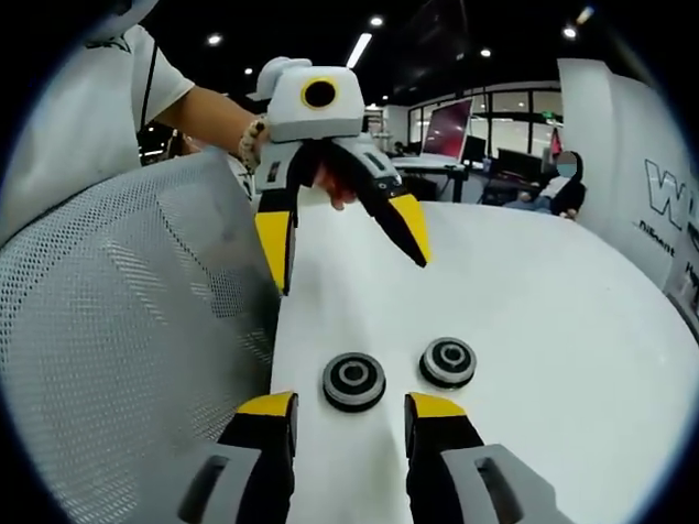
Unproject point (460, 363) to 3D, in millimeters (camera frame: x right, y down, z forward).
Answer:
(80, 72, 142)

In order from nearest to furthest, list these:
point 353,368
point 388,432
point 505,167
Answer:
1. point 388,432
2. point 353,368
3. point 505,167

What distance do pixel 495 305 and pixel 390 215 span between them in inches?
6.83

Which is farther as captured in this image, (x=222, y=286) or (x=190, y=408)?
(x=222, y=286)

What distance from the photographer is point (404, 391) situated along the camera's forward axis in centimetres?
14.5

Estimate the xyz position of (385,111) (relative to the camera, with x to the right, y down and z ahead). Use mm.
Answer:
(690, -2944, 3823)

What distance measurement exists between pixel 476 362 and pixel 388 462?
94 mm

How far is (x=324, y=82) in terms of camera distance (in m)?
0.13

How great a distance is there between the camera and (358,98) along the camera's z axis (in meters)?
0.15

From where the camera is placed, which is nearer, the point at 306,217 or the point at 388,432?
the point at 388,432

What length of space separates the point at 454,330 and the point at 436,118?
0.81 metres

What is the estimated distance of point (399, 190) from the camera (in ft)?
0.49

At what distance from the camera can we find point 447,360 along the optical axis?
145mm

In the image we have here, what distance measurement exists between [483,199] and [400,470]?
80.74 inches

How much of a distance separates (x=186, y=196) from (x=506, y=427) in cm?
32.9

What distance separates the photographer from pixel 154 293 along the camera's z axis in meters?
0.12

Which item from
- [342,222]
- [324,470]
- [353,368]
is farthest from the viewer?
[342,222]

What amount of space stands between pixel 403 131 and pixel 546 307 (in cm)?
475.3

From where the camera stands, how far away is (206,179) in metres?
0.21

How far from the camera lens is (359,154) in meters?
0.16

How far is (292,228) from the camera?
0.14 meters

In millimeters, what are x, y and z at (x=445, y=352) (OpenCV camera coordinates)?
(71, 66, 153)
